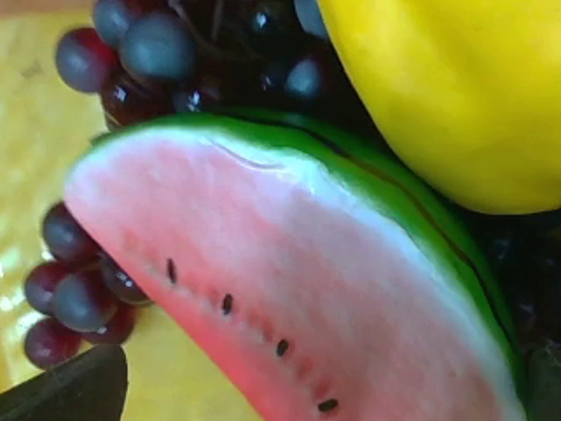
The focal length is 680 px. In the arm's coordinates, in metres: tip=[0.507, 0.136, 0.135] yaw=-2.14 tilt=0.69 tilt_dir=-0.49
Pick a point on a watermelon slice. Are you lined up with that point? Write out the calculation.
Watermelon slice: pixel (310, 262)
Spot straight below the gripper: (329, 348)
Error right in the image ≈ -0.003 m
Error up in the image ≈ 0.022 m
Image right, in the arm's axes = (cos(yaw), sin(yaw)) = (cos(-2.14), sin(-2.14)) = (-0.539, -0.842)
Image up, in the arm's axes = (-sin(yaw), cos(yaw)) = (0.842, -0.539)
Move = error right * image right + error up * image up = -0.003 * (-0.539, -0.842) + 0.022 * (0.842, -0.539) = (0.020, -0.009) m
Goal = tip + move = (0.507, 0.136) + (0.020, -0.009) = (0.527, 0.127) m
Length of the move = sqrt(0.020^2 + (-0.009)^2) = 0.022 m
Lined up (within 0.02 m)? 0.022 >= 0.02, so no
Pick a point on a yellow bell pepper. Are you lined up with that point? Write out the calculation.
Yellow bell pepper: pixel (511, 0)
Spot straight below the gripper: (329, 348)
Error right in the image ≈ 0.037 m
Error up in the image ≈ 0.074 m
Image right, in the arm's axes = (cos(yaw), sin(yaw)) = (cos(-2.14), sin(-2.14)) = (-0.539, -0.842)
Image up, in the arm's axes = (-sin(yaw), cos(yaw)) = (0.842, -0.539)
Move = error right * image right + error up * image up = 0.037 * (-0.539, -0.842) + 0.074 * (0.842, -0.539) = (0.042, -0.071) m
Goal = tip + move = (0.507, 0.136) + (0.042, -0.071) = (0.549, 0.065) m
Length of the move = sqrt(0.042^2 + (-0.071)^2) = 0.082 m
Lined up (within 0.02 m)? 0.082 >= 0.02, so no
